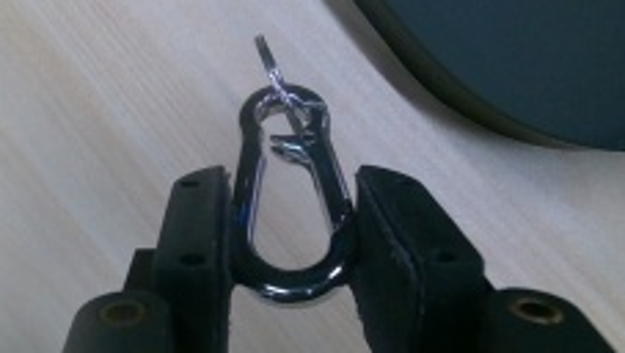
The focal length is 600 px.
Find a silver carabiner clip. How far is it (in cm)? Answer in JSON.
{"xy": [284, 285], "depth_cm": 10.0}
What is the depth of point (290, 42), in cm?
19.3
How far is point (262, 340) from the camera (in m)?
0.198
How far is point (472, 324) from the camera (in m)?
0.075
